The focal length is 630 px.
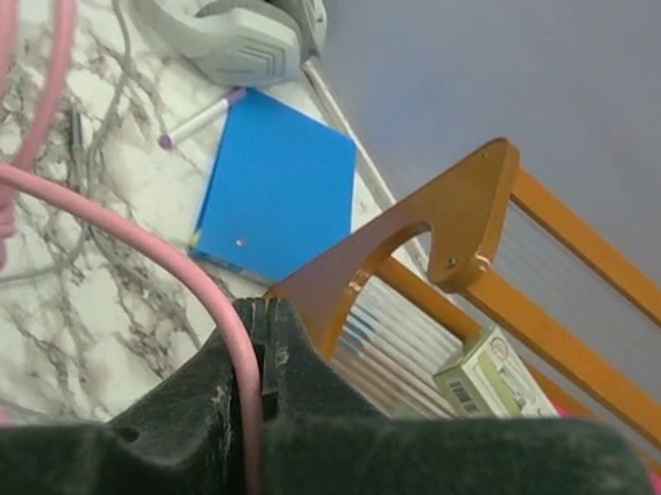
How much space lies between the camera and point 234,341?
0.105m

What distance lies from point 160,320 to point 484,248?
1.041ft

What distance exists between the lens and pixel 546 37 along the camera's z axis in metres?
0.562

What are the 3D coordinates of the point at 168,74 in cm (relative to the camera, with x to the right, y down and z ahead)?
(-16.8, -17.9, 63.8)

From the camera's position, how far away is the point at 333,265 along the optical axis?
18.97 inches

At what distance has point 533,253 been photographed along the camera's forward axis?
0.396 meters

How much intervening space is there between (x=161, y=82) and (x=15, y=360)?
31.3 cm

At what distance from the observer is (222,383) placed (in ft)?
0.302

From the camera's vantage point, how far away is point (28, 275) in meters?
0.487

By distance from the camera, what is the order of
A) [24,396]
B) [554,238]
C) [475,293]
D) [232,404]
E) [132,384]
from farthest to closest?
[132,384], [24,396], [554,238], [475,293], [232,404]

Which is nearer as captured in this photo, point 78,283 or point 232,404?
point 232,404

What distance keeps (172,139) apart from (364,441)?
60.3 centimetres

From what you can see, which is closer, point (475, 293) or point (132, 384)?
point (475, 293)

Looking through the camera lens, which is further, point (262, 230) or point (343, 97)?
point (343, 97)

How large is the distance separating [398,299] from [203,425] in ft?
1.412

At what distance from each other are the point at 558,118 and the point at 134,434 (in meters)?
0.577

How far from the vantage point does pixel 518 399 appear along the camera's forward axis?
1.517ft

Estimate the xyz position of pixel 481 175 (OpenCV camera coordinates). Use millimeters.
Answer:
(87, -42, 369)

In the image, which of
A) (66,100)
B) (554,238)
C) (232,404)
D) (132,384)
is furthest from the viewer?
(66,100)

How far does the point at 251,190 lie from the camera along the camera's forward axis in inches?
24.67

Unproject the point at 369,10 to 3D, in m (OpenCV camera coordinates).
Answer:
(0.042, -0.260, 0.685)

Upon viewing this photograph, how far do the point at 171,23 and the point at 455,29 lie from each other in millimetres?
279

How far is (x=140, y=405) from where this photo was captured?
0.083 meters
